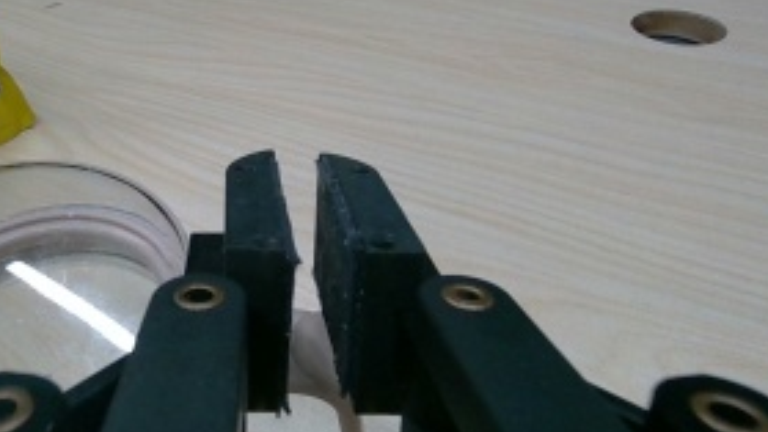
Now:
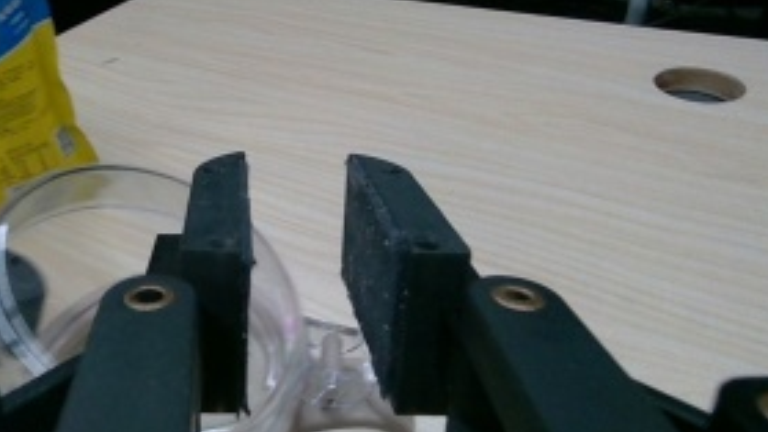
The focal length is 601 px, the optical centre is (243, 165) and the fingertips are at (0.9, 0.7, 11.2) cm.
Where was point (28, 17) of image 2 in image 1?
out of view
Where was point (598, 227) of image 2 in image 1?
[573, 172]
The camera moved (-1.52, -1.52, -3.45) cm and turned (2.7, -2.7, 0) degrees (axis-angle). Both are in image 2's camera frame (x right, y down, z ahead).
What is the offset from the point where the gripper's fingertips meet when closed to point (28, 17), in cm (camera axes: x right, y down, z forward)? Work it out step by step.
Same point in image 1: out of view, so can't triangulate
Depth by eye ≈ 33.0 cm
Right of the camera = (x - centre x) * depth / focal length = (28 - 243) * 33.0 / 601 = -11.8 cm
Down from the camera = (y - centre y) * depth / focal length = (17 - 165) * 33.0 / 601 = -8.1 cm
Offset = (right, down, depth) - fingertips = (-11.8, -8.1, 33.0) - (0.9, 0.7, 11.2) = (-12.7, -8.8, 21.8) cm
Is that point where the fingertips would close? no
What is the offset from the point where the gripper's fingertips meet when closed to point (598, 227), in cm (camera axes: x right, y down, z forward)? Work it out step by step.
Same point in image 1: (573, 172)
Lens distortion: small
Without the rotation = (573, 172) rotated by (-2.7, 2.7, 0) degrees = (611, 201)
Disparity in y = 201 - 227 = -26 px
Pixels from centre = 201 - 165 = 36 px
Depth = (focal length * move down - pixels from centre * move ahead) / disparity = (601 * (-1.52) - 36 * (-3.45)) / (-26) = (-913.52 - (-124.2)) / (-26) = -789.32 / (-26) = 30.4 cm
Right of the camera ≈ 18.1 cm
Down from the camera ≈ 3.2 cm
Offset = (right, down, depth) - fingertips = (18.1, 3.2, 30.4) - (0.9, 0.7, 11.2) = (17.2, 2.5, 19.2) cm
Is that point where the fingertips would close? no
